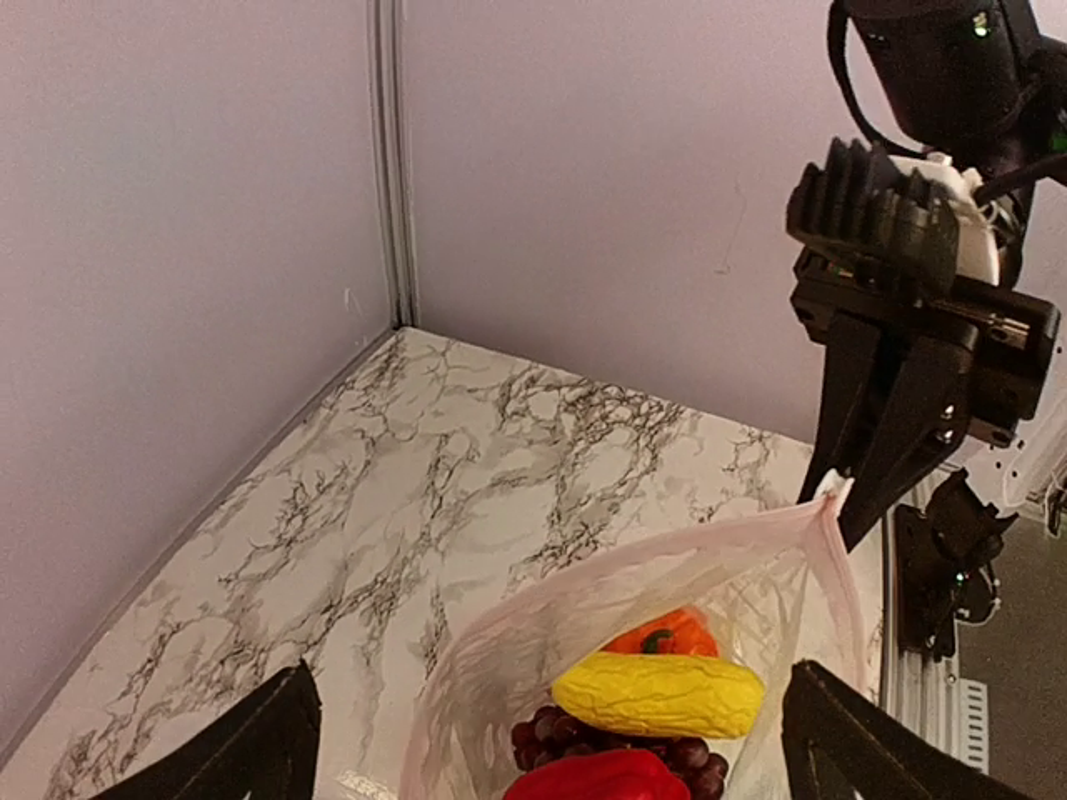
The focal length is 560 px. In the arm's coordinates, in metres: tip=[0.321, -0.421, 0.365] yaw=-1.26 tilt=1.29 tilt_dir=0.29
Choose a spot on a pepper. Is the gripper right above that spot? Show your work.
Pepper: at (617, 774)
Spot straight below the gripper: below the picture
Offset right in the picture ≈ 0.041 m
Offset up in the picture ≈ 0.022 m
Picture right, in the arm's axes = (cos(yaw), sin(yaw)) = (cos(-1.26), sin(-1.26)) = (0.306, -0.952)
Picture up, in the arm's axes = (-sin(yaw), cos(yaw)) = (0.952, 0.306)
Move = offset right × picture right + offset up × picture up = 0.041 × (0.306, -0.952) + 0.022 × (0.952, 0.306) = (0.033, -0.032) m
Goal = tip + move = (0.321, -0.421) + (0.033, -0.032) = (0.354, -0.453) m
Length of the move = √(0.033² + (-0.032)²) = 0.046 m
Lined up (within 0.02 m)? 0.046 ≥ 0.02, so no
